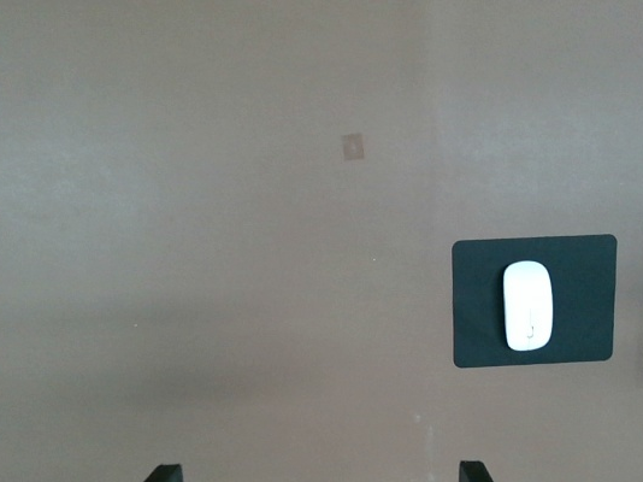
object length the mouse: 11.1 cm.
the mouse width estimate: 5.9 cm.
